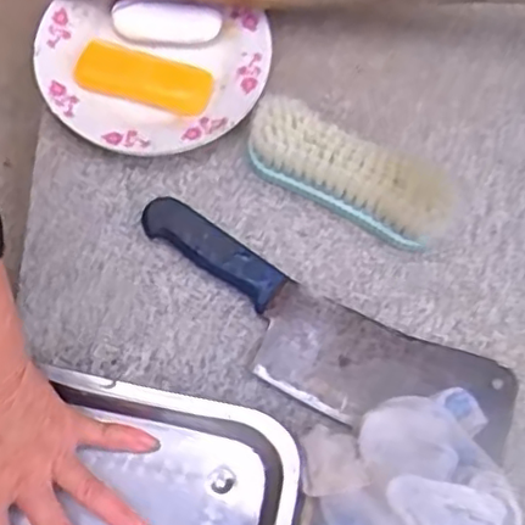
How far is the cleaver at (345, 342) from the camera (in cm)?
47.9
